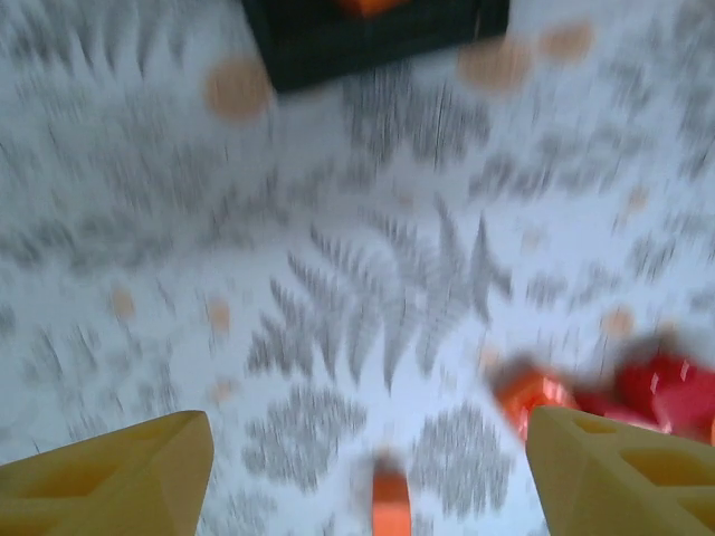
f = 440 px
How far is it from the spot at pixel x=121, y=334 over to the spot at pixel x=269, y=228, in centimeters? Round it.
11 cm
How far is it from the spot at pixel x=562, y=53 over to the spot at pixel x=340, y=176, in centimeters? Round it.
14 cm
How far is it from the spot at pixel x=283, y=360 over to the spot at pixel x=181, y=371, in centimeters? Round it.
6 cm
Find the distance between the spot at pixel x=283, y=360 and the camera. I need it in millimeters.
248 mm
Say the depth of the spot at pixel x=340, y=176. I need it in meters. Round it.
0.25 m
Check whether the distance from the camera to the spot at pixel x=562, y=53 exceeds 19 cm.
yes
